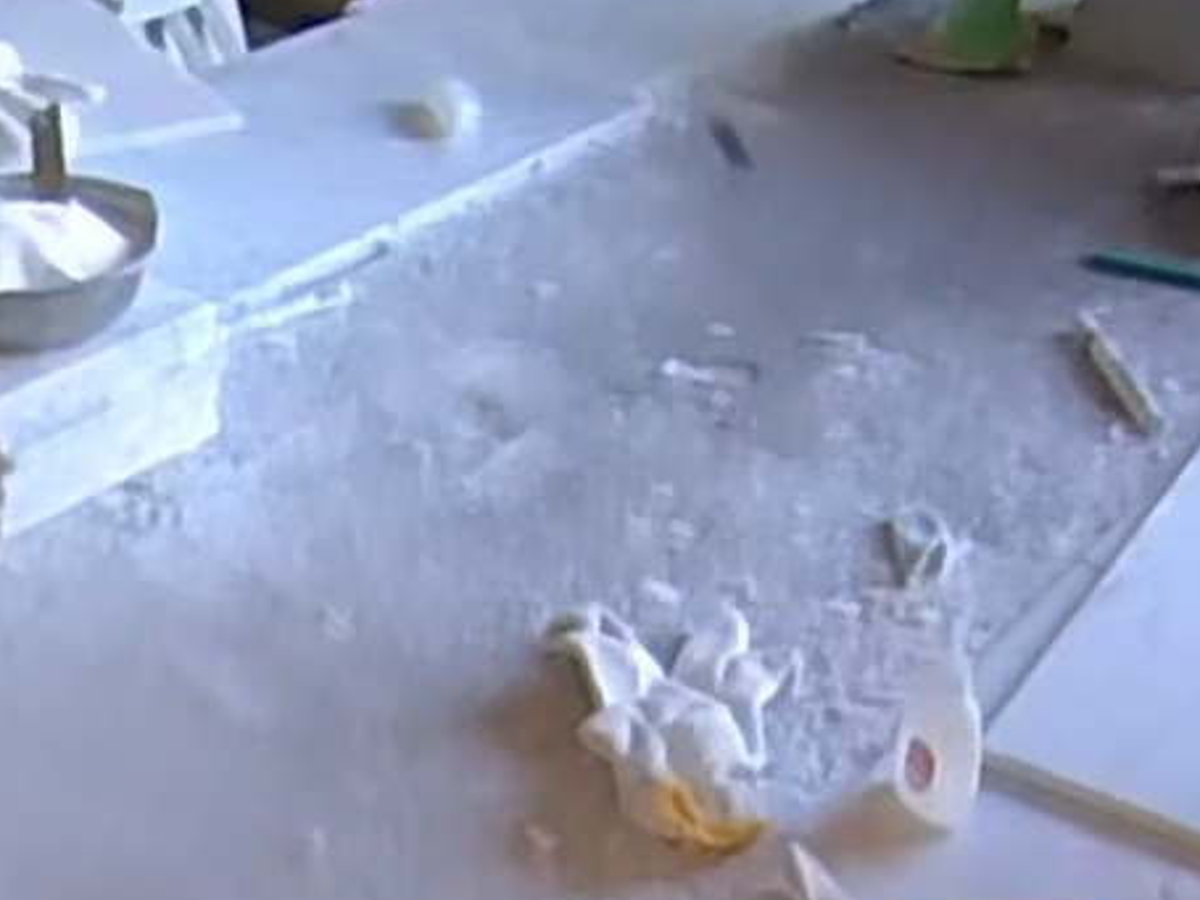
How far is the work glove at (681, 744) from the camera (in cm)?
92.3
